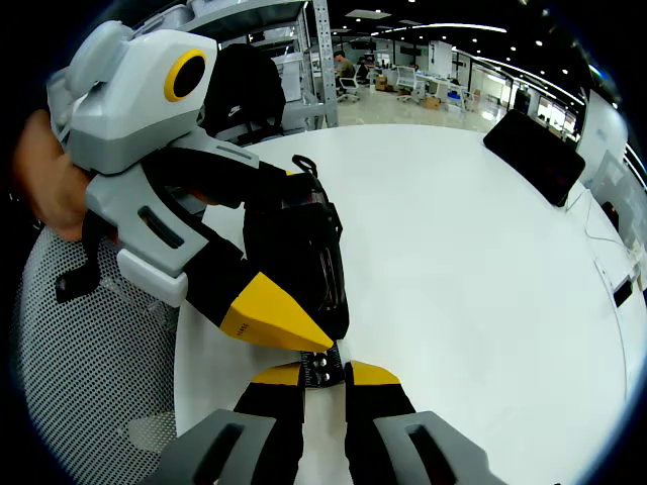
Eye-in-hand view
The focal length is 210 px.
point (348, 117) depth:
224.2 cm
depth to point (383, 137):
33.6 cm
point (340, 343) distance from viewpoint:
13.6 cm
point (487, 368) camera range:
10.7 cm
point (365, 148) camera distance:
30.8 cm
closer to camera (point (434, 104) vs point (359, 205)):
point (359, 205)
